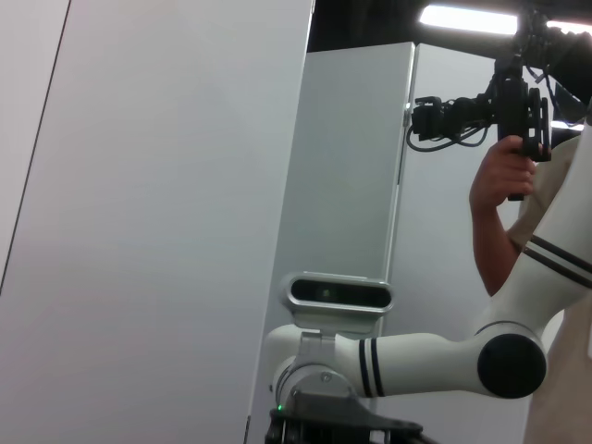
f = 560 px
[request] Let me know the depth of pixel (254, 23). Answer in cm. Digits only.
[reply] 98.8
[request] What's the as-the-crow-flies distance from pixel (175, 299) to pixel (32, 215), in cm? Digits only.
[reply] 24.9
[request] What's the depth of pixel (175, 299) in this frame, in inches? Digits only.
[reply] 34.5
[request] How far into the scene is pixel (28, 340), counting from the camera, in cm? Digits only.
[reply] 82.5
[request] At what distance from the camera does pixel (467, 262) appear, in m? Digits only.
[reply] 1.423
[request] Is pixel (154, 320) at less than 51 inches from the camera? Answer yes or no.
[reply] yes
